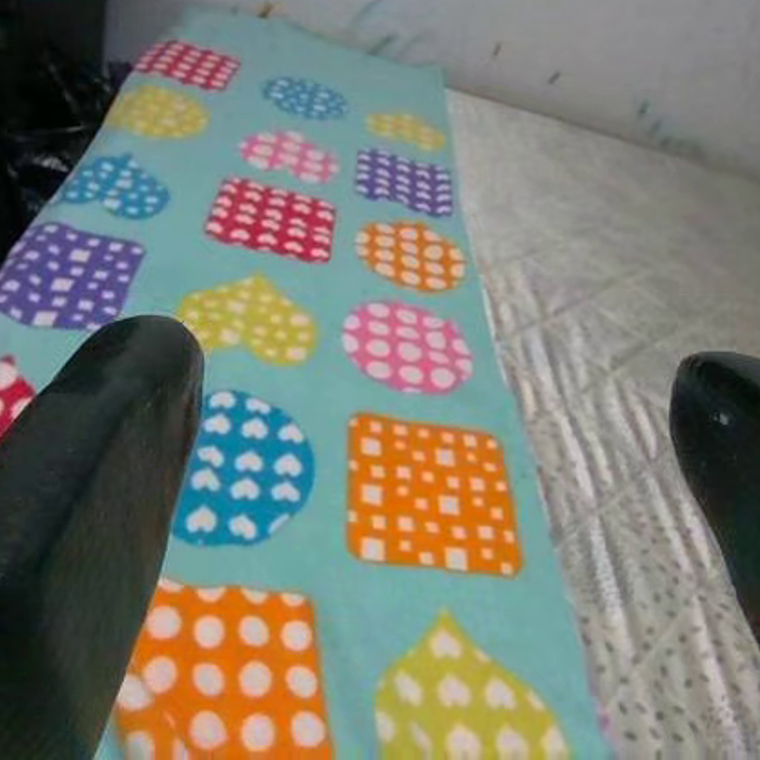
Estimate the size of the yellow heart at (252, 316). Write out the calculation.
Actual size ≈ 12.2 cm
Opposite edges: (180, 303), (316, 329)
Size in the image = √((316 − 180)² + (329 − 303)²) = 138 px
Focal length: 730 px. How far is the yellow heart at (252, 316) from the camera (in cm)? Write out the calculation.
Depth = focal length × actual size / size in the image = 730 × 12.2 / 138 = 64.5 cm
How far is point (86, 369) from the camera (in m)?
0.080
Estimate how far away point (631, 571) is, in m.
0.566
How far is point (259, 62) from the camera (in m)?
1.086
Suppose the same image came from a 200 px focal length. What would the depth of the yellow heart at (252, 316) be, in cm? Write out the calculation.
Depth = focal length × actual size / size in the image = 200 × 12.2 / 138 = 17.7 cm
